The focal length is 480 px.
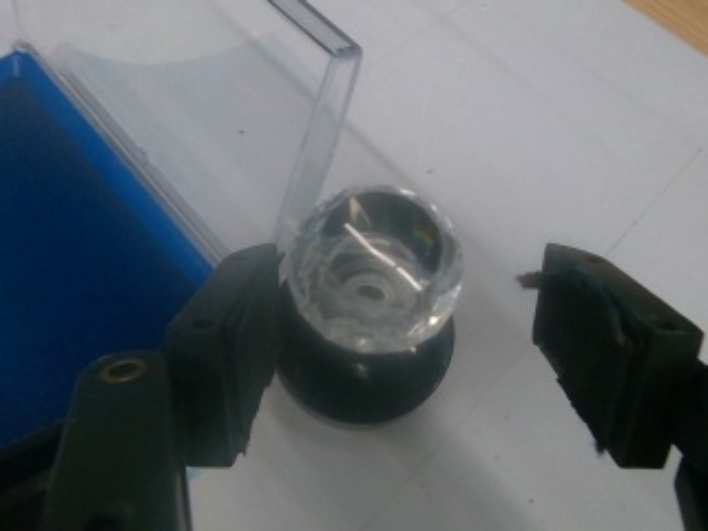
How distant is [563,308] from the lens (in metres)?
0.09

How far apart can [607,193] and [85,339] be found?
189 millimetres

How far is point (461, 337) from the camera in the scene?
0.524ft

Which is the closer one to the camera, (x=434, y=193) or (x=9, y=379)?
(x=9, y=379)

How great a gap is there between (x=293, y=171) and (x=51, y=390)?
104 millimetres

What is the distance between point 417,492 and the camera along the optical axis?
141 millimetres

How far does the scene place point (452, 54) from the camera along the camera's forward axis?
0.688 ft

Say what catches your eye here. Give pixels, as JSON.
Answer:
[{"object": "faceted clear knob", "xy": [372, 275]}]

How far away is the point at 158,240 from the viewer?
152 mm

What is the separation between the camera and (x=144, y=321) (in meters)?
0.14

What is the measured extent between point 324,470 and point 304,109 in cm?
13.4

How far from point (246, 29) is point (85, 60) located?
0.219 feet

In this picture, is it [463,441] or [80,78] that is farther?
[80,78]

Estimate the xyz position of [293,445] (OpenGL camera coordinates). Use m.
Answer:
(-0.018, -0.054, -0.144)

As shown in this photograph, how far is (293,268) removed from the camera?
0.324 ft

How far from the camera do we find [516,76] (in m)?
0.21

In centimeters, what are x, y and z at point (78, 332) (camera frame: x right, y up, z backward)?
(-7.9, -1.9, -14.1)

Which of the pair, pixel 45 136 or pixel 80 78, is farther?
pixel 80 78
